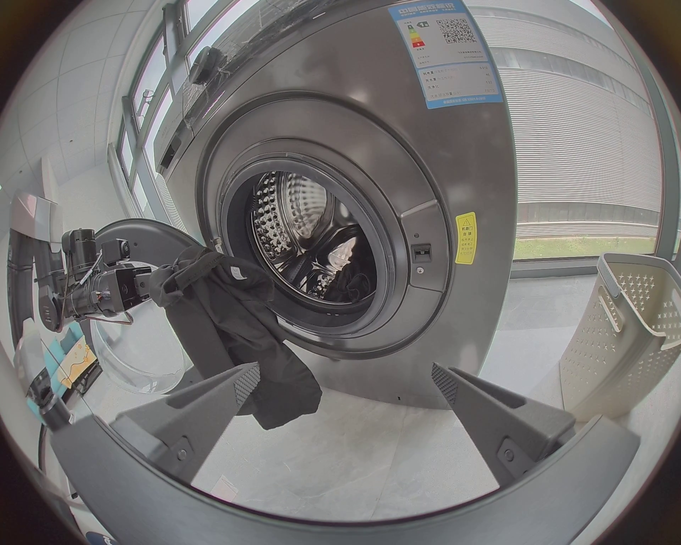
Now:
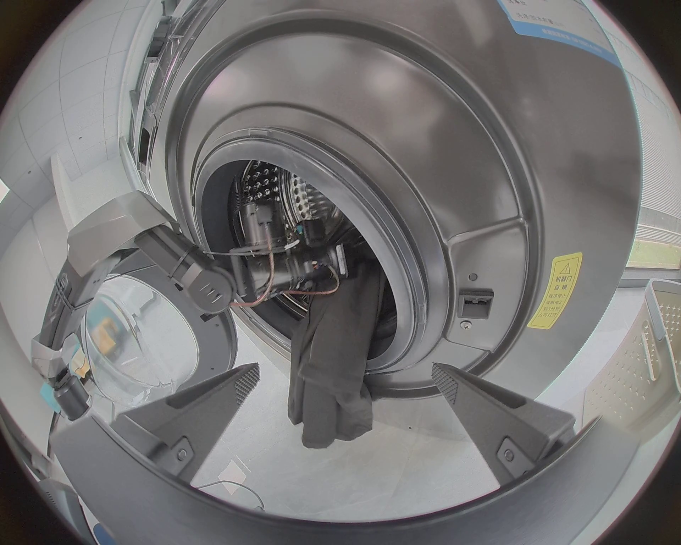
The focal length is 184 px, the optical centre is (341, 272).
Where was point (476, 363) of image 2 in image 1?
[436, 304]
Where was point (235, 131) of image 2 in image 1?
[268, 149]
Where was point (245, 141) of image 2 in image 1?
[276, 156]
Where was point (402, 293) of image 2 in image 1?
[377, 251]
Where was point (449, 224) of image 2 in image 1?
[398, 206]
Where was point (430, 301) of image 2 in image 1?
[394, 255]
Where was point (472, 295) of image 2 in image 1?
[419, 247]
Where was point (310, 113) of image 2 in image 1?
[322, 145]
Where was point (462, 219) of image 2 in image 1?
[404, 203]
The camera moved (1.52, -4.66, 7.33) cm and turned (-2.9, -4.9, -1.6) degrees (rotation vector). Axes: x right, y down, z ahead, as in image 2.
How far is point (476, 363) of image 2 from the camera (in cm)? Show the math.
Same point in image 1: (436, 304)
Lens distortion: too large to triangulate
Estimated depth ≈ 12.7 cm
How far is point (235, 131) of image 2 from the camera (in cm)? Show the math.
Same point in image 1: (268, 149)
Lens distortion: too large to triangulate
Estimated depth ≈ 10.3 cm
